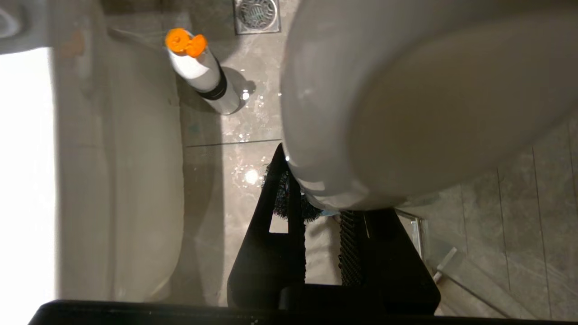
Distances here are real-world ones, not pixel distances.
How far off is point (39, 254) from point (197, 270)?
about 0.441 m
What distance is point (223, 44) from the camera at?
about 0.652 m
What depth would a depth sensor at the camera report for point (537, 162)?
about 0.590 m
am i right that point (39, 254) is further from camera than point (160, 208)
(Y/N)
N
